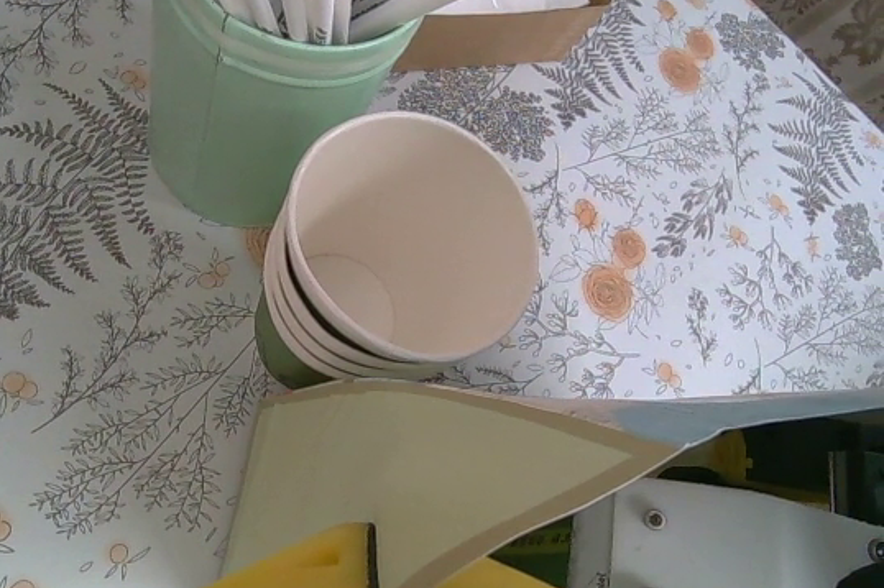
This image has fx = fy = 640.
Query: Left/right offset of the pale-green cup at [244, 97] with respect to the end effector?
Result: 4.8 centimetres left
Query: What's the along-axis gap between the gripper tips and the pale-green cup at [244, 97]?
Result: about 18.7 centimetres
